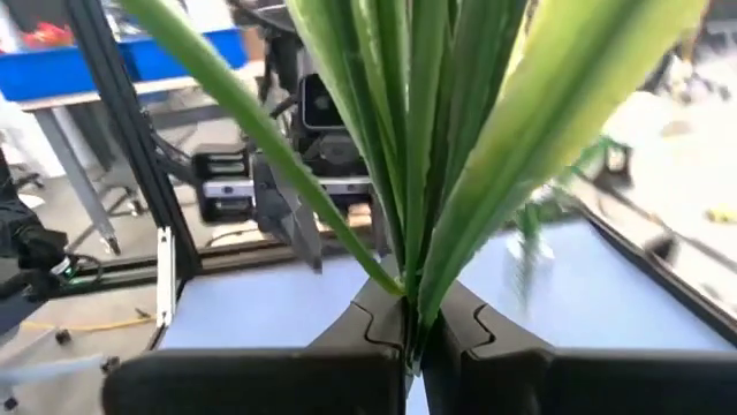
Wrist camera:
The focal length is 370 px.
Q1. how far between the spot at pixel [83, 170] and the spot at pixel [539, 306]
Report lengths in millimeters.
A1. 2700 millimeters

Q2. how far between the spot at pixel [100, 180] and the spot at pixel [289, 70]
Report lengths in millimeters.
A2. 2973 millimeters

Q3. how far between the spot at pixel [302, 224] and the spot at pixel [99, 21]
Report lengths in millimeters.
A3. 467 millimeters

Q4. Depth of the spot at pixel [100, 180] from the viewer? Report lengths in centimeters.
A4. 260.0 centimeters

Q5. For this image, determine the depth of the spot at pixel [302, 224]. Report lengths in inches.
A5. 8.7 inches

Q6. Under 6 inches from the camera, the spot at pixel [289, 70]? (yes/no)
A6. no

